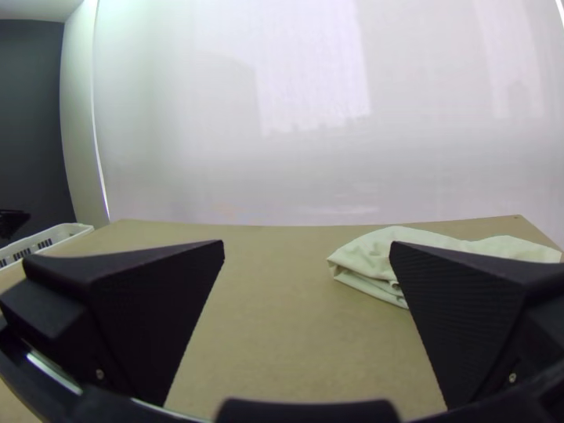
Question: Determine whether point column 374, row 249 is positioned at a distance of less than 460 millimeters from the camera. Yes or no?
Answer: Yes.

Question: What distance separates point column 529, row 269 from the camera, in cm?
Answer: 4.2 centimeters.

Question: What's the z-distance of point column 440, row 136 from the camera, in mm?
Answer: 539 millimeters.

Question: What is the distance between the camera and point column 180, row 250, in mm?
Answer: 83 millimeters.

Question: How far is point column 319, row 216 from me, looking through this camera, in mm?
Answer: 716 millimeters.

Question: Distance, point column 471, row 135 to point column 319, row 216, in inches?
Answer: 17.7 inches.

